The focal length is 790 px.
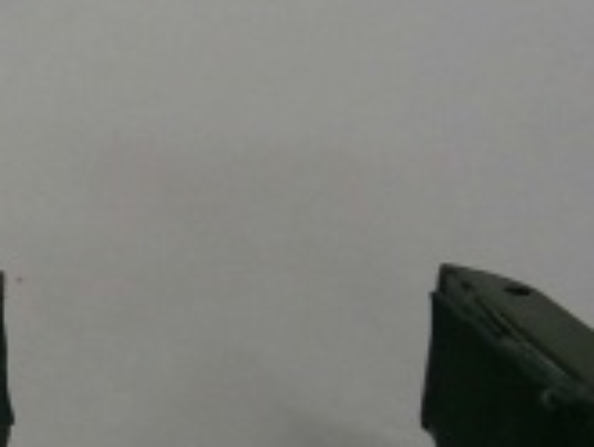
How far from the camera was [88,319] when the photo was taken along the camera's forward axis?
0.454ft

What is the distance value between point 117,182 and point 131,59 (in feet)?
0.12

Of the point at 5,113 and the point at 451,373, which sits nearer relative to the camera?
the point at 451,373

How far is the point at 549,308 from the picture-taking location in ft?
0.30

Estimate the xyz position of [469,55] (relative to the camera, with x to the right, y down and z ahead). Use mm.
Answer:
(38, -37, 190)

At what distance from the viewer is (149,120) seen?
17.0cm

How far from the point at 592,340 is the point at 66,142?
0.379 feet

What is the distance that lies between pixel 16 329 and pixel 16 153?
44mm

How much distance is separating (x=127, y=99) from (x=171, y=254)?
1.73 inches

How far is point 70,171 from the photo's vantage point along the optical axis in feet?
0.52

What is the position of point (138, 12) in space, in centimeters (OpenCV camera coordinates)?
(-3.9, -5.2, 19.2)

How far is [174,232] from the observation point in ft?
0.50

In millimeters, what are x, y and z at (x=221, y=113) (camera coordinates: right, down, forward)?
(-17, -24, 173)

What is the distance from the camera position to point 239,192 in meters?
0.16

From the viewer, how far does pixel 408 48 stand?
0.624ft

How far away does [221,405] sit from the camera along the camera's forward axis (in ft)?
0.43

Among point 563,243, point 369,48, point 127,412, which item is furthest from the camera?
point 369,48

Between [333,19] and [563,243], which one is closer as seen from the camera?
[563,243]

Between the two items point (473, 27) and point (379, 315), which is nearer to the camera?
point (379, 315)

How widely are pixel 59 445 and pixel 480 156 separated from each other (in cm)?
10.2

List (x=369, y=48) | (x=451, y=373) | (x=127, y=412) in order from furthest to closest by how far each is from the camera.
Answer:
(x=369, y=48) > (x=127, y=412) > (x=451, y=373)

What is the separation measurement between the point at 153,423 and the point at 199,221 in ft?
0.14

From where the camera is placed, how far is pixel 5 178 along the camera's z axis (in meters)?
0.16
